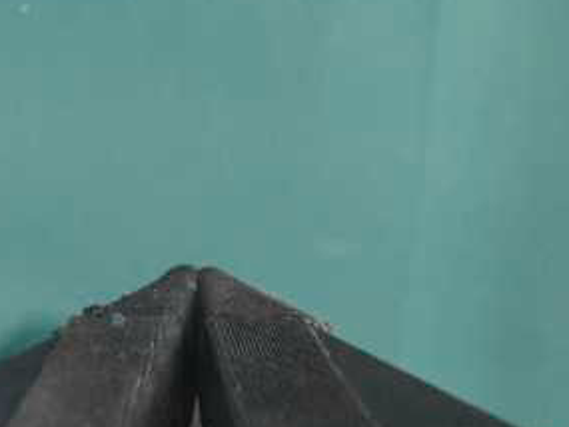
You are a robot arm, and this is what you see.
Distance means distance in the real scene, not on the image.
Tell me how far it is between the spot at <318, 306> and the spot at <510, 414>. No need to be exact.
Answer:
8 cm or so.
Determine the distance from the spot at <132, 102> to the spot at <22, 340>. No need to be exact.
Answer:
Just about 9 cm.
What's the depth to the spot at <20, 46>? No need to be exact.
Answer:
Somewhere near 42 cm.
How much distance separates the camera from the spot at <22, 340>? No need to be exact.
Answer:
About 43 cm from the camera.
If you stretched a string from the spot at <20, 46> straight to the spot at <488, 108>, how long would it be? No need to be exact.
Answer:
That's roughly 16 cm.
Guess how far the spot at <318, 306> is from the lens. No need to be exact.
Answer:
It's about 44 cm away.
Under 20 cm from the camera, the spot at <132, 102>? (yes/no)
Answer:
No
